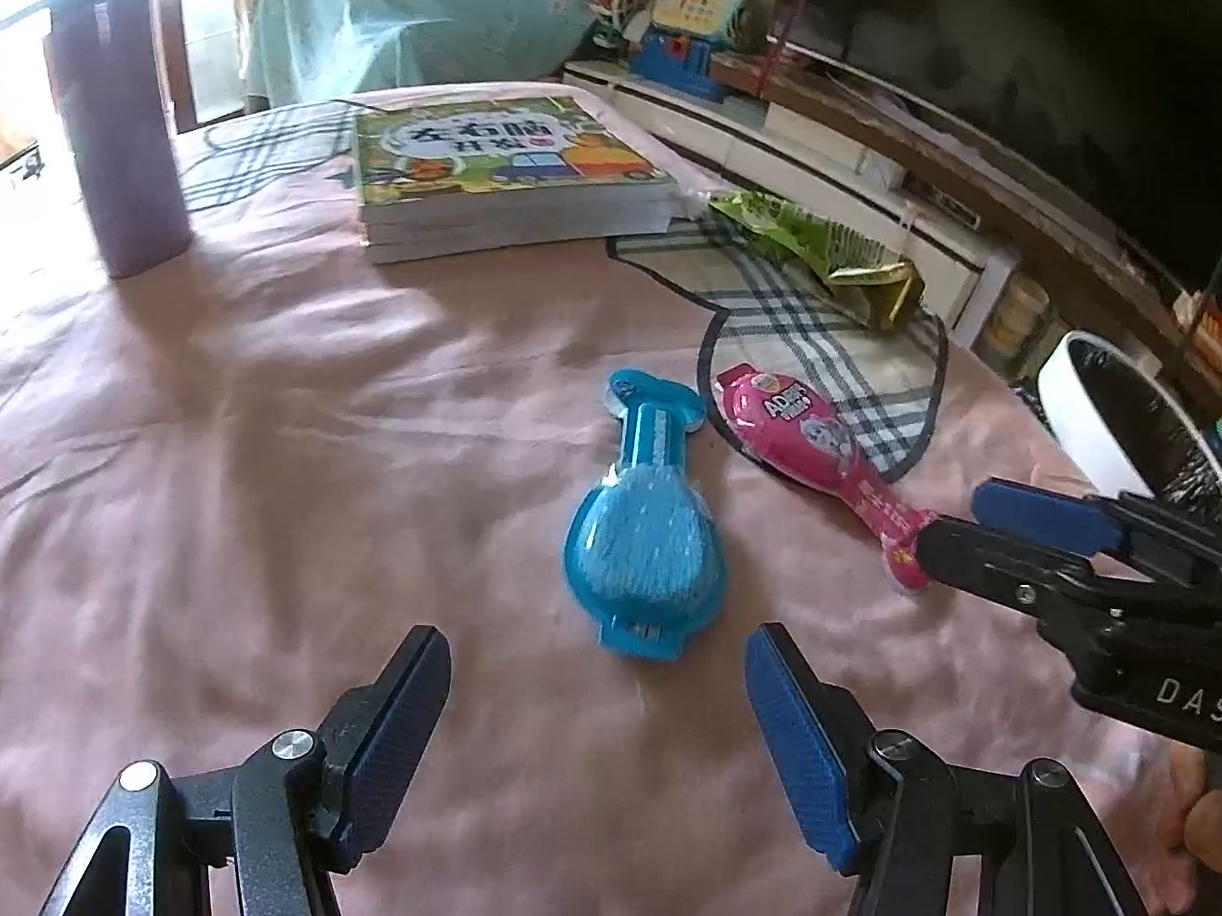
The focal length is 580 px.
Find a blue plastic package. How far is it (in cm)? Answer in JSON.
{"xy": [644, 541], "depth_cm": 15.1}
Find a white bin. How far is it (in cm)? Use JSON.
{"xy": [1076, 416], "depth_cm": 21.3}
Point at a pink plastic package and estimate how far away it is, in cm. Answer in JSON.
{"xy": [816, 458], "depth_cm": 18.3}
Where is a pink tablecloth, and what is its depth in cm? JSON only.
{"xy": [295, 453], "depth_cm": 16.9}
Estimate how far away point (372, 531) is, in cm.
15.8
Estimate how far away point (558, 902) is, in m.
0.106
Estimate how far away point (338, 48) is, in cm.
108.8
